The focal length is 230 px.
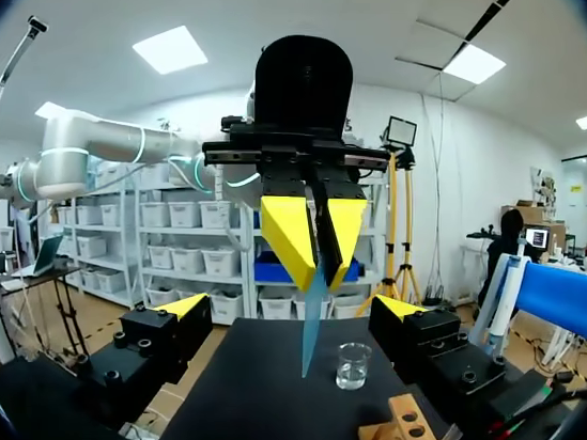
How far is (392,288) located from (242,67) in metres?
2.566

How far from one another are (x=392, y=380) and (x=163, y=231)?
2112 millimetres

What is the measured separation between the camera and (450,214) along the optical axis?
7.262ft

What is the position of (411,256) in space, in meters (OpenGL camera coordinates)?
(1.303, -0.410, -2.239)

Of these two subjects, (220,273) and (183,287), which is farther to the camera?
(183,287)

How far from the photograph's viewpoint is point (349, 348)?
1.224ft

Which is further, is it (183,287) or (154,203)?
(183,287)

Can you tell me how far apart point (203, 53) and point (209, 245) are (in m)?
1.979

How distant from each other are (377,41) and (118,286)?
3.889 m

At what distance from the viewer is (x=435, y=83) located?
1.908 meters

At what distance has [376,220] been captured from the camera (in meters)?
2.087

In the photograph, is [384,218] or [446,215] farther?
[446,215]

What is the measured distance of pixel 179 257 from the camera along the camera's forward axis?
1.849 metres

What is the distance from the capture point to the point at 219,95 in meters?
2.345

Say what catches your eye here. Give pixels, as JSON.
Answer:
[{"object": "tube", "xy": [309, 333]}]

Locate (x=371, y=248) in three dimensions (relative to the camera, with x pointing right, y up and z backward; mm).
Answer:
(817, -297, -2256)

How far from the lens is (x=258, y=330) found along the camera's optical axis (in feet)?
1.958

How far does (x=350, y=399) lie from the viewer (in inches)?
12.02
